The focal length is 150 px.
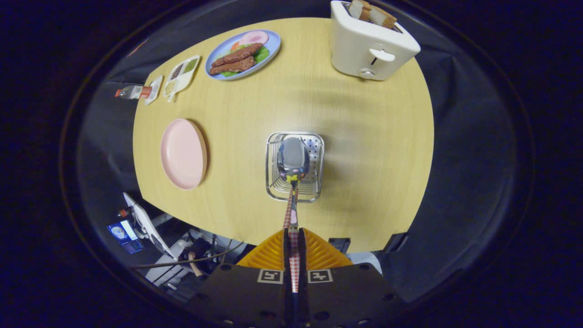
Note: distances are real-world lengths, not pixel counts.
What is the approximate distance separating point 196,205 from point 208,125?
0.898 ft

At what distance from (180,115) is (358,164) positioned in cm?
49.8

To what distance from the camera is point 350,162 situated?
27.6 centimetres

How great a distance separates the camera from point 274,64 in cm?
24.8

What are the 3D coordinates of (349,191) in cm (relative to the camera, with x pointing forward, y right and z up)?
(28.7, 11.1, -5.6)

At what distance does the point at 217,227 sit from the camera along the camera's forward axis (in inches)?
14.49

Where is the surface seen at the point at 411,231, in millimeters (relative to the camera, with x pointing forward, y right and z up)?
(277, 329, -209)

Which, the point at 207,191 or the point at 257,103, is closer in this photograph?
the point at 257,103

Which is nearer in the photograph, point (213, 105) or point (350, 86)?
point (350, 86)

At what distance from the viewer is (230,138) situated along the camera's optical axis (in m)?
0.30

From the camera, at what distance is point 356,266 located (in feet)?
0.20

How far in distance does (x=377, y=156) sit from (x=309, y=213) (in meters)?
0.20

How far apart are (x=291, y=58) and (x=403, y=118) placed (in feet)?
0.96

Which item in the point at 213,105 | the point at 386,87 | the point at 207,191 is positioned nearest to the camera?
the point at 386,87

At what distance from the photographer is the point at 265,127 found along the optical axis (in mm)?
286

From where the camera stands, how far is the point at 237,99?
0.28 metres

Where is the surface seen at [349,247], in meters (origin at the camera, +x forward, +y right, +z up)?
(0.317, 0.144, -0.247)

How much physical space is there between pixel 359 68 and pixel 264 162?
28.7 cm

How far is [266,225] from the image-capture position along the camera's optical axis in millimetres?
337

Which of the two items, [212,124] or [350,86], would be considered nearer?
[350,86]

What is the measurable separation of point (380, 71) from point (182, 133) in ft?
1.62

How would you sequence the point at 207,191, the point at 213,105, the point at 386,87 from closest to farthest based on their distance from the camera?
1. the point at 386,87
2. the point at 213,105
3. the point at 207,191

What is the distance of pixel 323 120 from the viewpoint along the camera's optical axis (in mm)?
267
